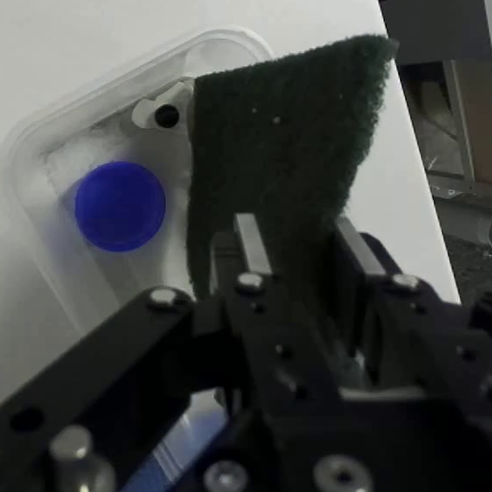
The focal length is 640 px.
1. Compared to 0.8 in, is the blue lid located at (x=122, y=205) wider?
yes
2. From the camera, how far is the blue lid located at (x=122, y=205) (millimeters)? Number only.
269
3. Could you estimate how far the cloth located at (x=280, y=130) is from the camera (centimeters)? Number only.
17.0
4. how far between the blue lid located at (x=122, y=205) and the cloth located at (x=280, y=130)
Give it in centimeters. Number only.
11.5
